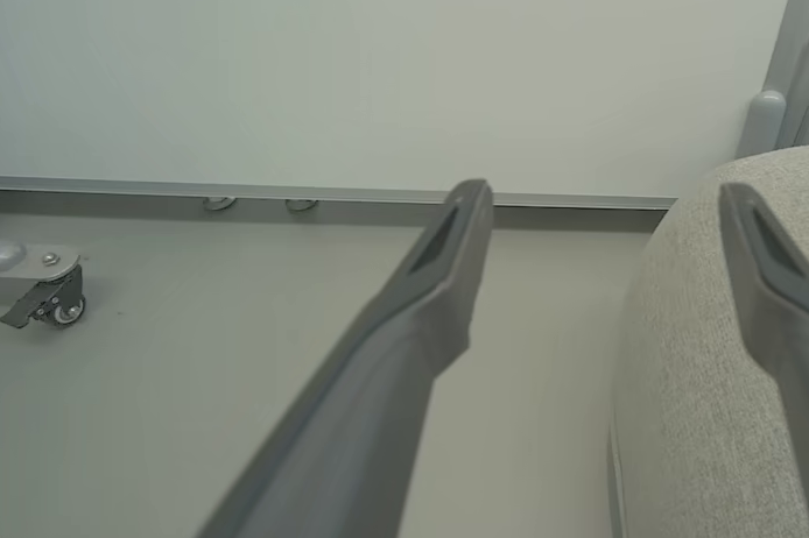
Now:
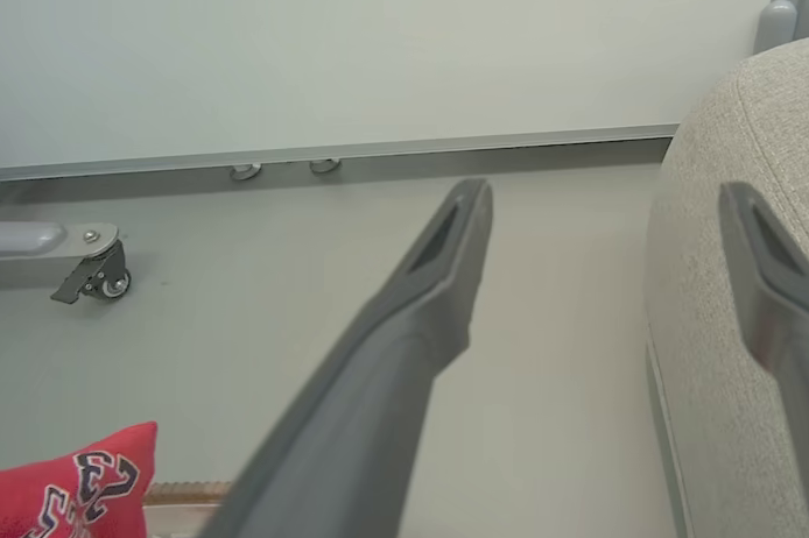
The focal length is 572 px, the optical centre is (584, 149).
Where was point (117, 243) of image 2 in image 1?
[76, 269]
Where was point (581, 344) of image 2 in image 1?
[542, 421]
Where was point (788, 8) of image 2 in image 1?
[778, 99]
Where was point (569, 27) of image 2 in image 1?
[562, 96]
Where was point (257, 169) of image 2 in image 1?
[230, 201]
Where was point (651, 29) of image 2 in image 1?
[642, 106]
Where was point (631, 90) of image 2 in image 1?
[617, 161]
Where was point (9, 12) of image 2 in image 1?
[0, 24]
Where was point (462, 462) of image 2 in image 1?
out of view
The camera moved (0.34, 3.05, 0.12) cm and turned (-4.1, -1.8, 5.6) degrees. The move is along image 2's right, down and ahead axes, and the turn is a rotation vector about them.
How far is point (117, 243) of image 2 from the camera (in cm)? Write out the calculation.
Match in image 1: (76, 269)
Lens distortion: too large to triangulate
Depth: about 60.0 cm
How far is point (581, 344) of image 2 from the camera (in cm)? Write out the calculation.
Match in image 1: (542, 421)
Lens distortion: small
With the camera's turn undone = (542, 421) rotated by (4.1, 1.8, -5.6) degrees = (585, 374)
Shift in y = 374 - 344 = 30 px
Pixels from centre = 374 - 149 = 225 px
Depth = (focal length * move down - pixels from centre * move ahead) / shift = (572 * 3.05 - 225 * 0.12) / 30 = (1744.6 - 27) / 30 = 1717.6 / 30 = 57.3 cm
